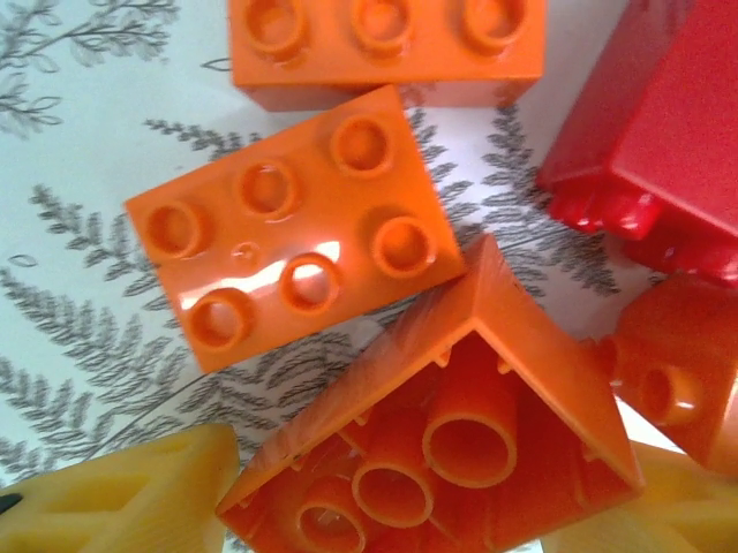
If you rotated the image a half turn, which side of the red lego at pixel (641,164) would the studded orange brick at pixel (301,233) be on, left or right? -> Right
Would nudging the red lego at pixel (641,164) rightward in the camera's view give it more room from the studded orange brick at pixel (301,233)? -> Yes
